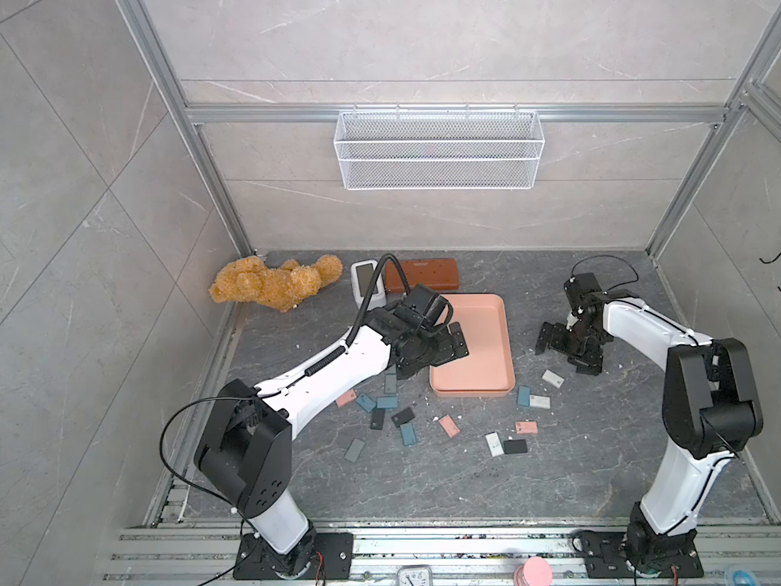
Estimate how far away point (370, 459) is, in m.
0.864
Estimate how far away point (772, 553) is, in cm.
77.2
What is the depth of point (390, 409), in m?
0.933
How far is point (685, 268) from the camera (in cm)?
114.5
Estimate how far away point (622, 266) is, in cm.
121.0
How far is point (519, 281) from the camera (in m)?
1.166
